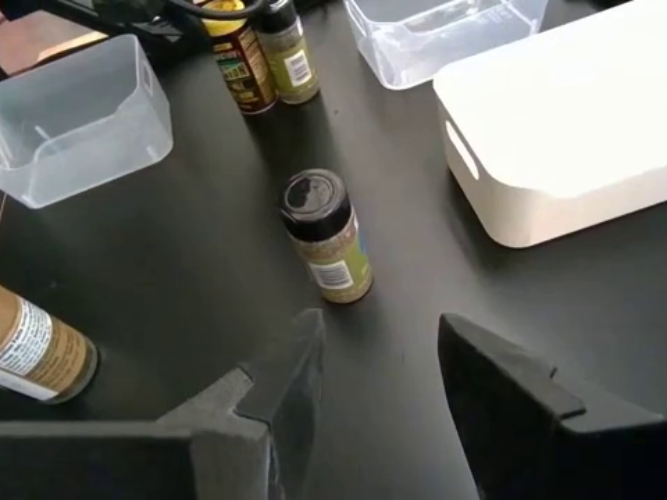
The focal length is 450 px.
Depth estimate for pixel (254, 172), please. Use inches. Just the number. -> 18
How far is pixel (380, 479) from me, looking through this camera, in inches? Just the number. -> 11
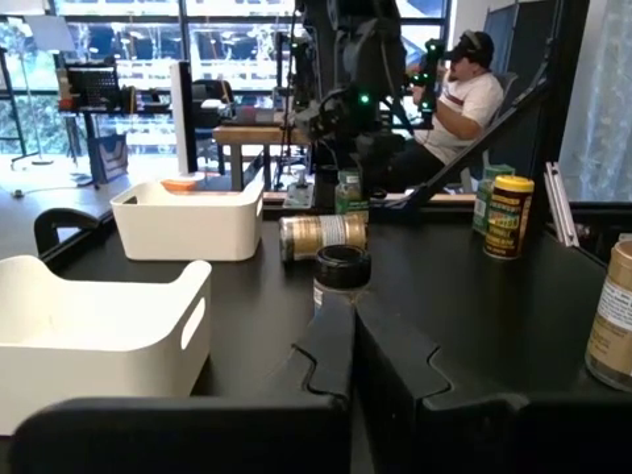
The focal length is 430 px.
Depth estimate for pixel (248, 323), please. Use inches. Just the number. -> 18
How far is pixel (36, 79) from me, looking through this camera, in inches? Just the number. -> 134
